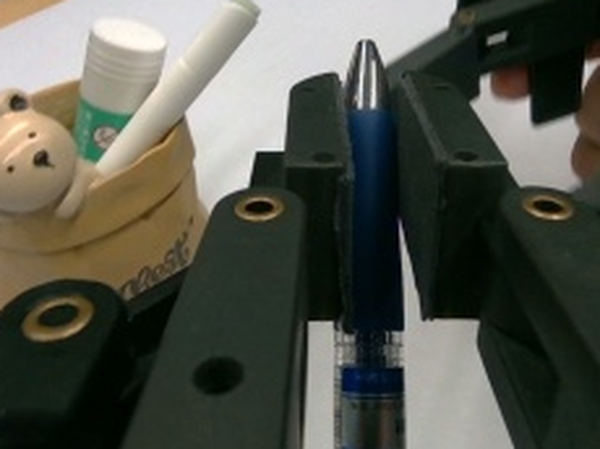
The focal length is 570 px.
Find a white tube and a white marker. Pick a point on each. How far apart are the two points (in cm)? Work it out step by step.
White tube: at (121, 66), depth: about 18.8 cm
White marker: at (186, 82), depth: about 18.5 cm
Offset across the image: about 2.3 cm
Depth offset = 18.8 - 18.5 = 0.3 cm
Straight-line distance = sqrt(offset across the image^2 + depth offset^2) = sqrt(2.3^2 + 0.3^2) = 2.3 cm
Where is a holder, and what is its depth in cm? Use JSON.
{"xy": [103, 228], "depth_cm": 17.8}
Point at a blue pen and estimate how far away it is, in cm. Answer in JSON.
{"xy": [371, 189], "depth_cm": 9.6}
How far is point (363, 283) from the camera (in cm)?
9.1
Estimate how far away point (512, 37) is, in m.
0.173
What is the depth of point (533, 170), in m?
0.296
